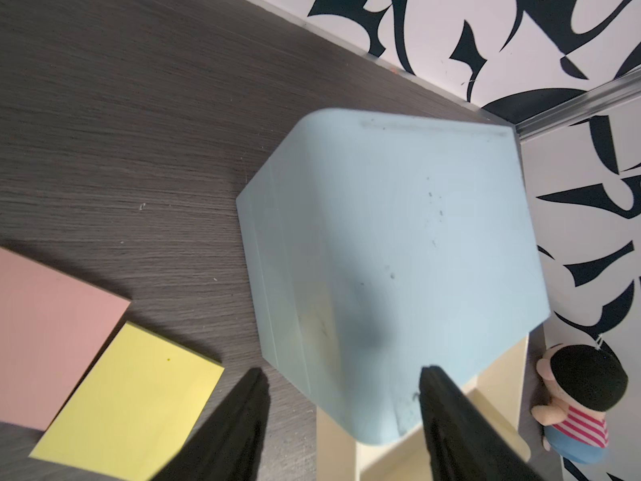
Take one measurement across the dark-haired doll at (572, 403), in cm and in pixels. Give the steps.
Physical size ≈ 17.3 cm
Edge pixels: (557, 452), (591, 346)
Apparent size = √((591 − 557)² + (452 − 346)²) = 111 px
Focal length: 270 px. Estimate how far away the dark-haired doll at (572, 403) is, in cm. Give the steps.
Depth = focal length × physical size ÷ apparent size = 270 × 17.3 ÷ 111 = 42.1 cm
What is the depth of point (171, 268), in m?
0.215
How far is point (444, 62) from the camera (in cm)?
43.6
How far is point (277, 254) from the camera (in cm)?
16.4
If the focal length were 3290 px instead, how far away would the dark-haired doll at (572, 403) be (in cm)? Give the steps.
Depth = focal length × physical size ÷ apparent size = 3290 × 17.3 ÷ 111 = 512.8 cm
